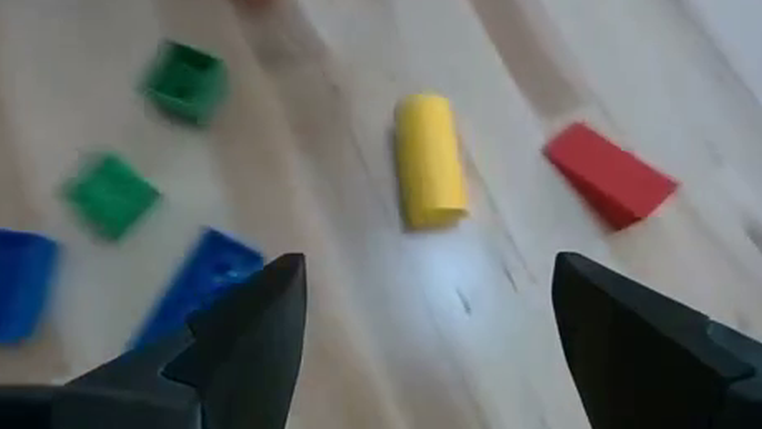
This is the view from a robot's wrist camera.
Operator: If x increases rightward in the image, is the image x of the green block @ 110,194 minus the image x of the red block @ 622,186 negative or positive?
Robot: negative
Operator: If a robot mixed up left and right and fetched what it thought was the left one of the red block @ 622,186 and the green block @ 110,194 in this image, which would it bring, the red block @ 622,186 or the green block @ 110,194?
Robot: the red block
